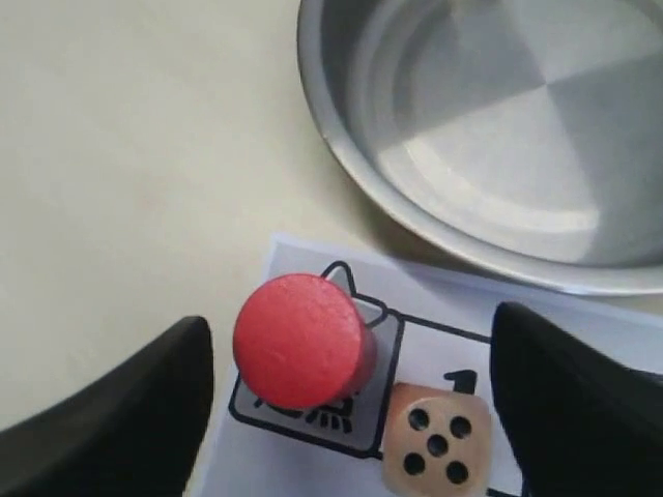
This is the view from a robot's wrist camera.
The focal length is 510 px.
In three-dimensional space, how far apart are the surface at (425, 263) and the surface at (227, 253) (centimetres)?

7.5

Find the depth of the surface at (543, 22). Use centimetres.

20.9

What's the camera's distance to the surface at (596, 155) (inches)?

7.5

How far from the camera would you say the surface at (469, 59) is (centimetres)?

20.9

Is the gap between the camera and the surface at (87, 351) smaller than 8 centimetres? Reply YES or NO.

NO

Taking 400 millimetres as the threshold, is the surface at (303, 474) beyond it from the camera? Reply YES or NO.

NO

